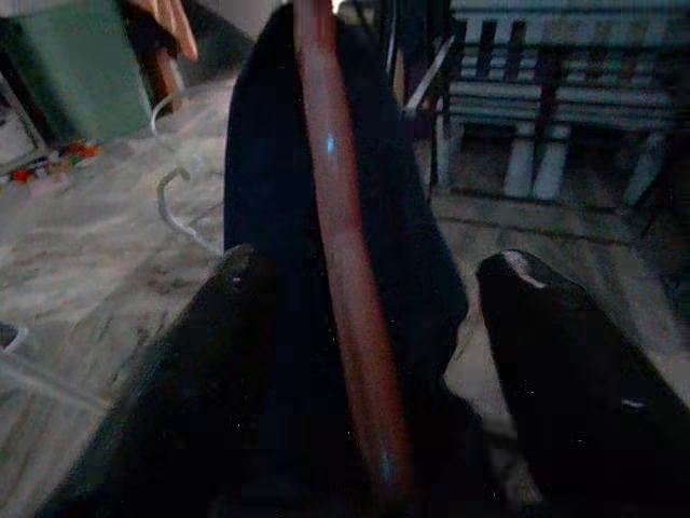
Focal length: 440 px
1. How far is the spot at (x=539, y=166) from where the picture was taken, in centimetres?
Roughly 120.9 centimetres from the viewpoint.
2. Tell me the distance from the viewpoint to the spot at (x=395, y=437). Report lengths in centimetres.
8.2 centimetres from the camera.
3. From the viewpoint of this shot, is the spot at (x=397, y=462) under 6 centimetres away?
no
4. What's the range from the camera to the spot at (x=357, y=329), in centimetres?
Roughly 8.8 centimetres.
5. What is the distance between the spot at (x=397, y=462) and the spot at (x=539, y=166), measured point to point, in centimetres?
About 127.9 centimetres, straight-line.
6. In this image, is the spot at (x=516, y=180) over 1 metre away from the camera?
yes
